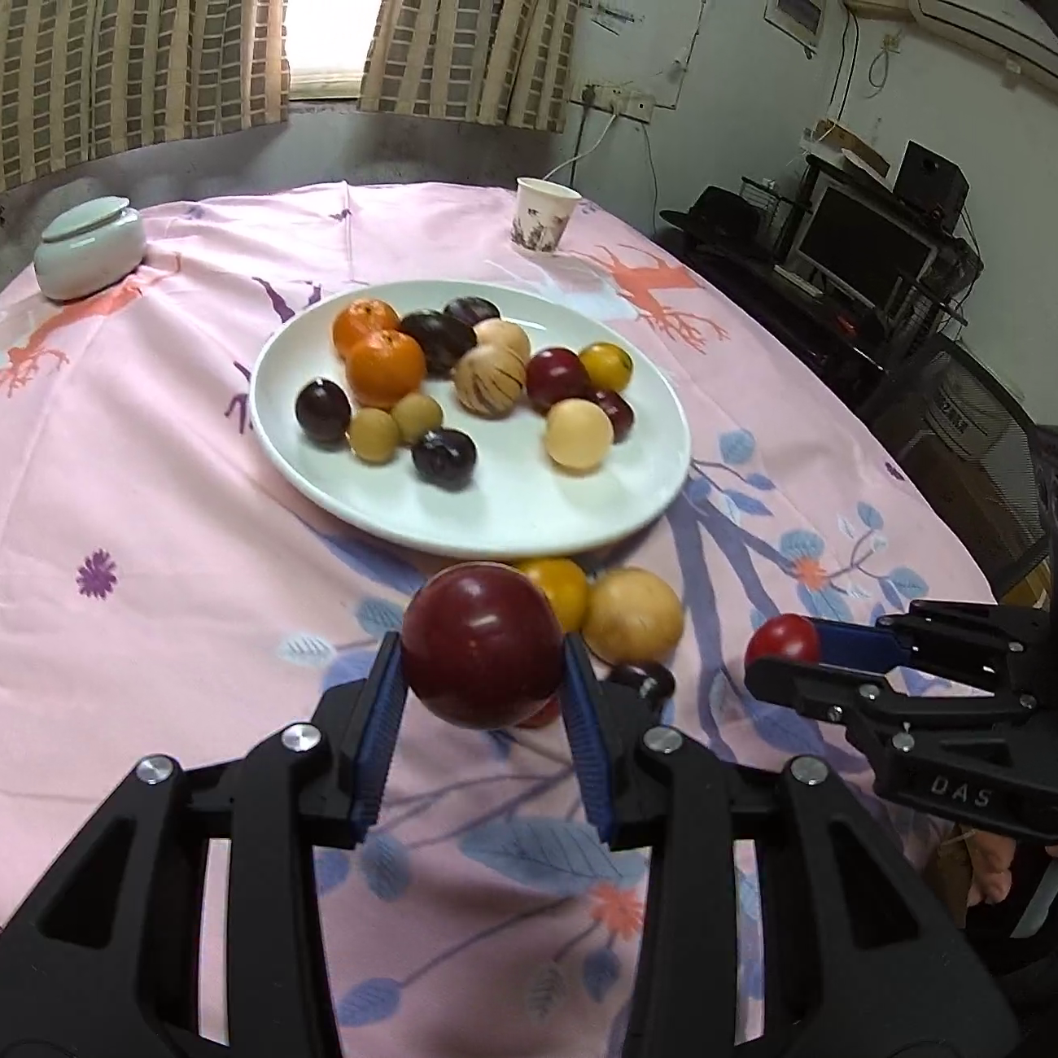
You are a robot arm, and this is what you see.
| the dark red round plum seen at <482, 633> aperture needed (centimetres) | 3.5 |
| farther object (the white plate seen at <518, 509> | the bright red round tomato seen at <789, 637>) | white plate |
